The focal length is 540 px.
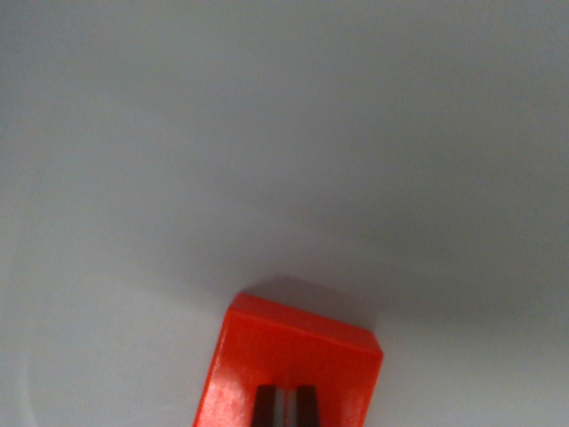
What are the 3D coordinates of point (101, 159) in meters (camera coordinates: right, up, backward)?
(-0.055, 0.018, -0.163)

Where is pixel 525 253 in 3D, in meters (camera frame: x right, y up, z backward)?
(0.070, -0.010, -0.161)

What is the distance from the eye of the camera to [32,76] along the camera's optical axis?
0.161 meters

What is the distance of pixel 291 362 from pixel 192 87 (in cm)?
8.4

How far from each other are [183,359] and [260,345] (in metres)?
0.034

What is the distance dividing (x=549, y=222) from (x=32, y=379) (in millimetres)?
162

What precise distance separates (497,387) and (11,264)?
151mm

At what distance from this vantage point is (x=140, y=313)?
0.166 metres

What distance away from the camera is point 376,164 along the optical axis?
6.32 inches

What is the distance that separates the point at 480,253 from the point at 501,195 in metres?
0.018

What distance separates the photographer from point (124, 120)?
16.2 centimetres

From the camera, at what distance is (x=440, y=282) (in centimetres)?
16.3

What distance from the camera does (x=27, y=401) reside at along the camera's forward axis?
0.553 feet

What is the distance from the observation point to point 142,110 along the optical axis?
161mm

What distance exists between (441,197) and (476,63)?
0.129 feet

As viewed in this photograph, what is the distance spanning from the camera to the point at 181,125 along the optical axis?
0.161m

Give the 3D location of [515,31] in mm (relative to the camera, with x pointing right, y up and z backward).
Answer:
(65, 54, -157)

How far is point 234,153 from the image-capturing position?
16.2cm
